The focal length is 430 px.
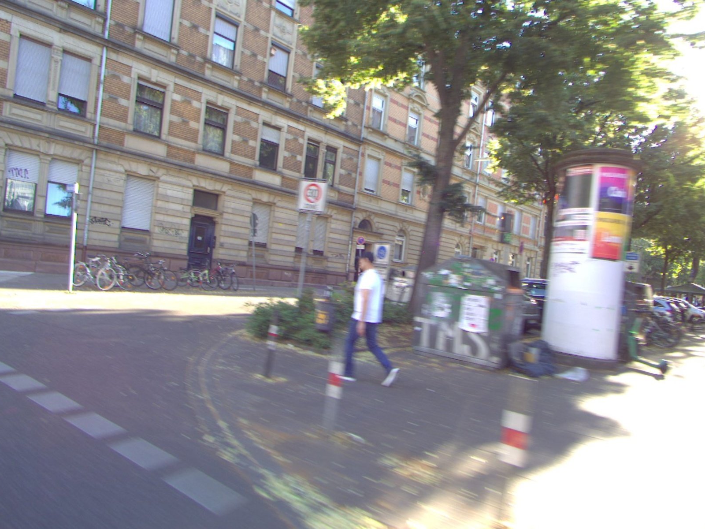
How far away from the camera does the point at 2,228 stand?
49.4 feet

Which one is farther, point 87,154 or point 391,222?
point 391,222

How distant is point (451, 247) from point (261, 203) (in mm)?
15464

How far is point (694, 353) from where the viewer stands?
12196 mm

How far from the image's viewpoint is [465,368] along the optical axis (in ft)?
23.8

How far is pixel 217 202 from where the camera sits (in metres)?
20.3

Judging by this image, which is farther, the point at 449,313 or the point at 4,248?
the point at 4,248

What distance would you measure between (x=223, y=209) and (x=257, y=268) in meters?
3.11

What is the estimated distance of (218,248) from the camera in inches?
787

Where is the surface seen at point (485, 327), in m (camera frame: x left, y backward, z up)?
(-2.22, -7.20, -1.01)

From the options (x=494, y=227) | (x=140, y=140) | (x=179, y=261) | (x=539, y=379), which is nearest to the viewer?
(x=539, y=379)

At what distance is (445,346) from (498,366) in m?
0.95

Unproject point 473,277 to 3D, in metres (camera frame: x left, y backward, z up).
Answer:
(-2.05, -7.28, -0.21)

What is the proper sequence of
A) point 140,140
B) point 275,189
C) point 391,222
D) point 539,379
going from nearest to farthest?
point 539,379
point 140,140
point 275,189
point 391,222

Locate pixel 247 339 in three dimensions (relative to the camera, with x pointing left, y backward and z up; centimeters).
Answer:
(192, -799, -133)

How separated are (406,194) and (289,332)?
2227cm

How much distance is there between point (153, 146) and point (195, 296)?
23.7 ft

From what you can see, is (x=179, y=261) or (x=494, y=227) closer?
(x=179, y=261)

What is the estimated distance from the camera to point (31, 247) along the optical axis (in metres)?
15.4

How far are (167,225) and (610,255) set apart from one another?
16.3m

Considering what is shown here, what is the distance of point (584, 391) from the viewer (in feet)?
20.7

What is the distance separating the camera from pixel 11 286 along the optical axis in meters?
11.6

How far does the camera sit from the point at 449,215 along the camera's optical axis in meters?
10.2
